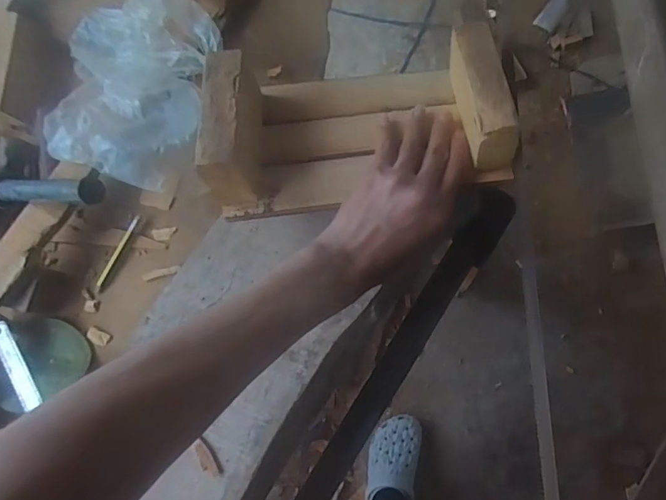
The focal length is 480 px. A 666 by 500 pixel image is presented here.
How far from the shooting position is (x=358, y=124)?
0.438m

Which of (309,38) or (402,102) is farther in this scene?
(309,38)

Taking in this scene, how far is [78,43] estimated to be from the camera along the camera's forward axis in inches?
23.72

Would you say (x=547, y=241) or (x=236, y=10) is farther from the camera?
(x=547, y=241)

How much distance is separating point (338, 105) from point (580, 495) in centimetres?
109.3

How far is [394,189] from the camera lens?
36.1 centimetres

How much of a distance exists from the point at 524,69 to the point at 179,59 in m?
0.958

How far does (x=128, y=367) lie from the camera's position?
11.83 inches

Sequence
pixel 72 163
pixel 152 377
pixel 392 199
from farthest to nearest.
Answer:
pixel 72 163 → pixel 392 199 → pixel 152 377

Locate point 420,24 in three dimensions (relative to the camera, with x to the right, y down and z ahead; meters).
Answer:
(0.234, -0.582, 1.242)

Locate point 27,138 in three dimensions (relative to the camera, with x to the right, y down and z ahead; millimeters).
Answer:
(-336, -125, 622)

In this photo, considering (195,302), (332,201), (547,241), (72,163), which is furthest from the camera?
(547,241)

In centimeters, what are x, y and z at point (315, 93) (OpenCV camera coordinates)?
(-1.3, -15.5, 49.3)

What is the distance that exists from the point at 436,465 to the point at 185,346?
0.948 metres

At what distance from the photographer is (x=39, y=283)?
58.2cm

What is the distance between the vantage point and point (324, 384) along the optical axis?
1.505ft

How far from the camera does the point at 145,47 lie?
1.744ft

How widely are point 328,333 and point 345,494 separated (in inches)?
33.54

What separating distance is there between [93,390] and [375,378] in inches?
11.47

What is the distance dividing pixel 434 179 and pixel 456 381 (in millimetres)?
844

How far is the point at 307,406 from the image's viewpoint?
1.495 ft

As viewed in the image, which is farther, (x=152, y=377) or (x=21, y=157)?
(x=21, y=157)

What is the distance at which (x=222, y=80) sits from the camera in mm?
428
